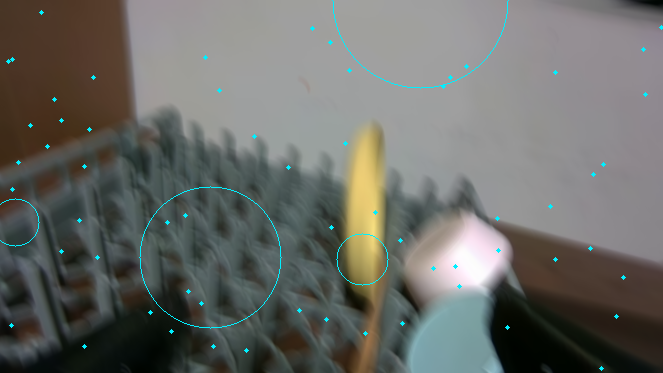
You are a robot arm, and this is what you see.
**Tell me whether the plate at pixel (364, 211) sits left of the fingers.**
no

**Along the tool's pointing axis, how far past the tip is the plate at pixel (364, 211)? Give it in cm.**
16.5

